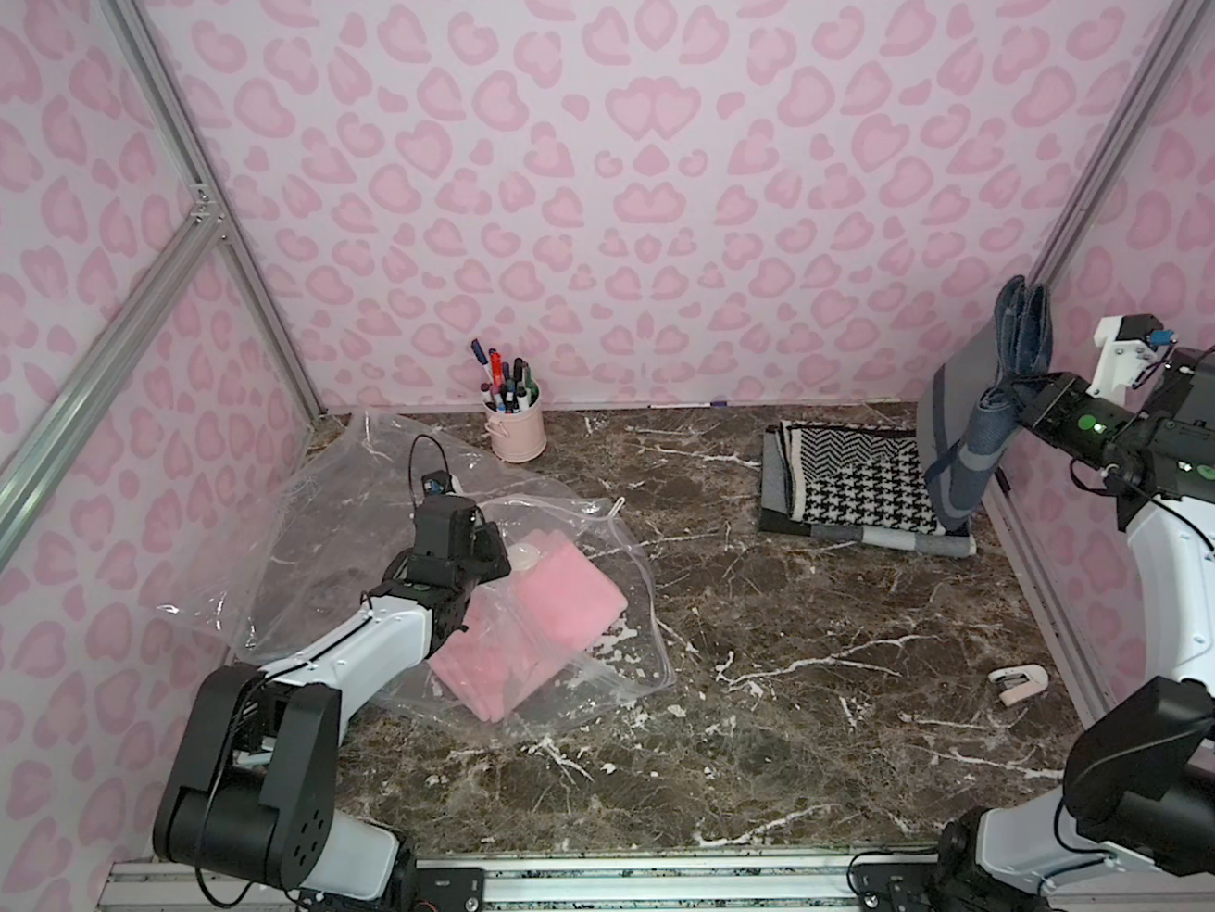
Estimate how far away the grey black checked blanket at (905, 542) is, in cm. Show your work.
Edge pixels: (834, 538), (976, 545)
True span ≈ 20.2 cm
Span in the image = √((976 - 834)² + (545 - 538)²) = 142 px
Focal length ≈ 690 px
Depth = focal length · true span / span in the image = 690 · 20.2 / 142 = 98.2 cm
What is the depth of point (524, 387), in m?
1.080
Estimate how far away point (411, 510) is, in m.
0.719
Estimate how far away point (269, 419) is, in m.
1.140
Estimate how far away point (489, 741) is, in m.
0.869
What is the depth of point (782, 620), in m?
0.972
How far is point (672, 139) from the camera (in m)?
0.925
